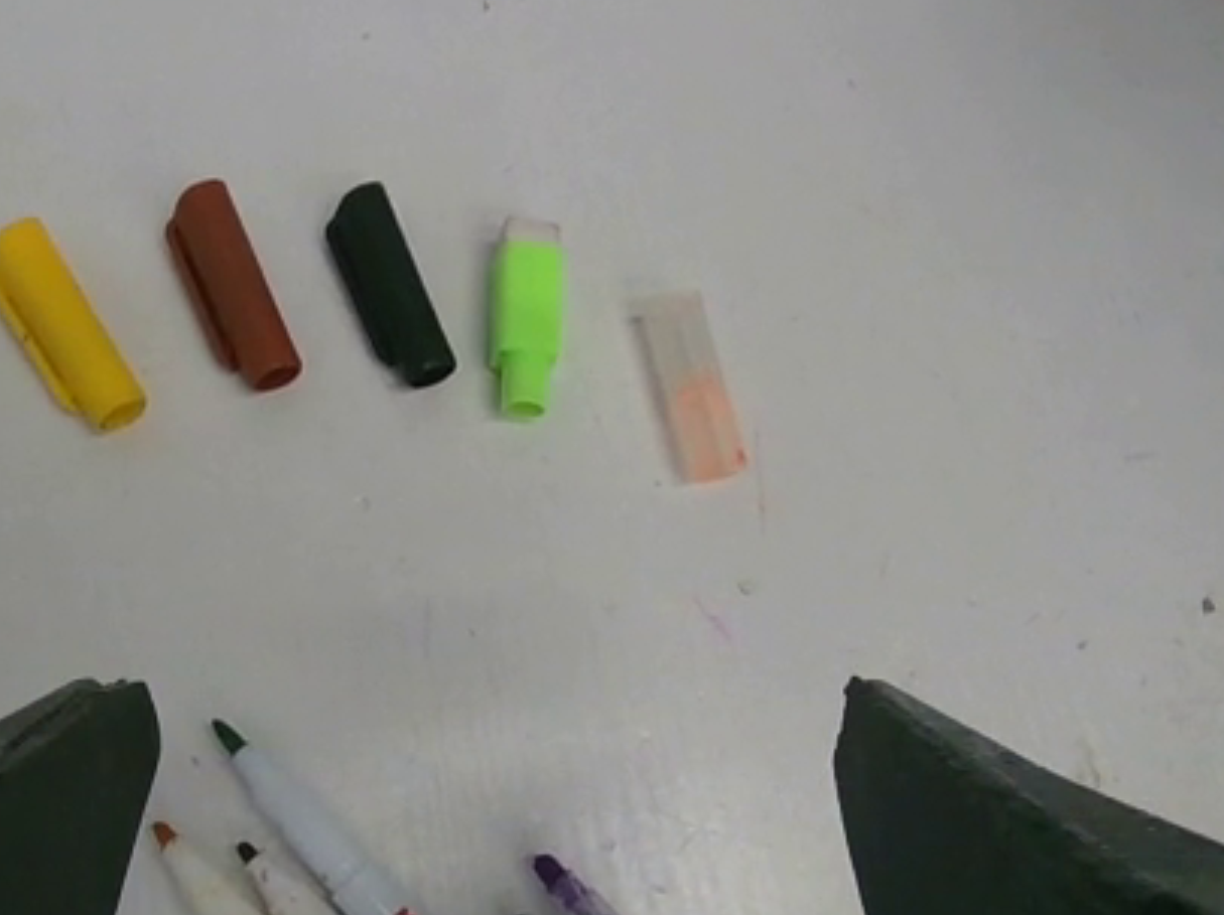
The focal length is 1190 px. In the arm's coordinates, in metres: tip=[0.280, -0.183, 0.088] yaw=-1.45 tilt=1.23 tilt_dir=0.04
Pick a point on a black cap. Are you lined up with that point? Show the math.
Black cap: at (367, 237)
Spot straight below the gripper: (399, 794)
Error right in the picture ~ -0.013 m
Error up in the picture ~ 0.106 m
Picture right, in the arm's axes = (cos(yaw), sin(yaw)) = (cos(-1.45), sin(-1.45)) = (0.121, -0.993)
Picture up, in the arm's axes = (-sin(yaw), cos(yaw)) = (0.993, 0.121)
Move = error right * picture right + error up * picture up = -0.013 * (0.121, -0.993) + 0.106 * (0.993, 0.121) = (0.104, 0.026) m
Target = tip + move = (0.280, -0.183) + (0.104, 0.026) = (0.384, -0.157) m
Length of the move = sqrt(0.104**2 + 0.026**2) = 0.107 m
Lined up (within 0.02 m)? 0.107 >= 0.02, so no
